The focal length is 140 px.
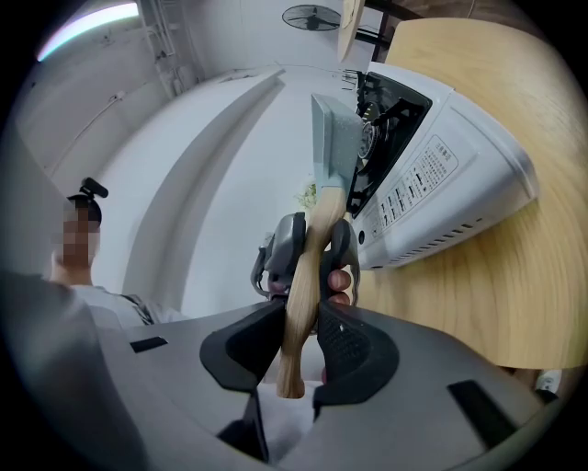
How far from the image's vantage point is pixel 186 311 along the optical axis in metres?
0.36

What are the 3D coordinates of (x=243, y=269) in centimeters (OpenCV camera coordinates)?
(-17.4, 11.6, 42.9)

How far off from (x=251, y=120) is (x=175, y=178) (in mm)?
746

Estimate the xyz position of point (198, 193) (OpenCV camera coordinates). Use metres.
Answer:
(-0.449, -0.184, 0.551)

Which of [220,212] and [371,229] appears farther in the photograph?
[220,212]

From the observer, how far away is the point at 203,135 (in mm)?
549

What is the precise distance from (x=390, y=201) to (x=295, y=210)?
0.40 m

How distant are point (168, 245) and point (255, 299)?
433 mm

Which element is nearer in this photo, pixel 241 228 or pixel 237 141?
pixel 241 228

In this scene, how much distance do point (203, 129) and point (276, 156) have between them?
1.374 feet

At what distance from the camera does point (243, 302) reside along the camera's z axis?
38.7cm

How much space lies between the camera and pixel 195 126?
22.15 inches

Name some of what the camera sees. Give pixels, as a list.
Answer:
- pan (330, 137)
- stove (442, 183)

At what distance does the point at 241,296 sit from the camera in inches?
15.49

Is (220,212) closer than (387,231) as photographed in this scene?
No

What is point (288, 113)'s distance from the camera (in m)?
0.88

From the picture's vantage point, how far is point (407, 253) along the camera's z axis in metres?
0.14

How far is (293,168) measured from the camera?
61.5 cm
